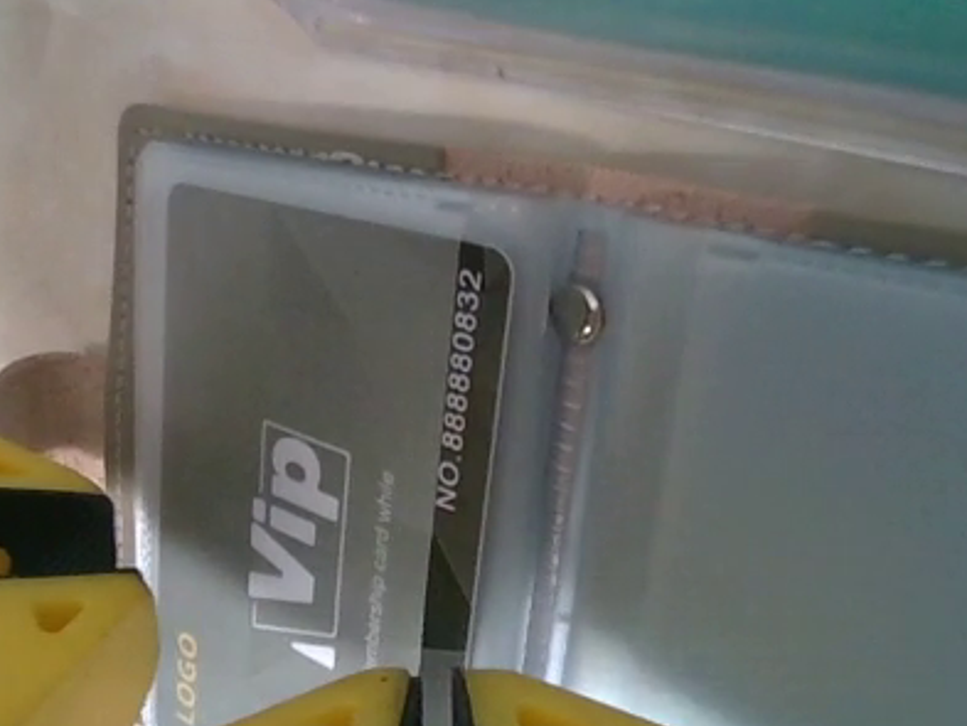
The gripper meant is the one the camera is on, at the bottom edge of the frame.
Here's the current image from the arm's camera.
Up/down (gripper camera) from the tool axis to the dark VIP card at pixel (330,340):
Up
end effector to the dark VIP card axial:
4 cm
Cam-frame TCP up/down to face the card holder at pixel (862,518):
Up
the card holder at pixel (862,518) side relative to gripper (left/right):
Right
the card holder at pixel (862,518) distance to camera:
9 cm
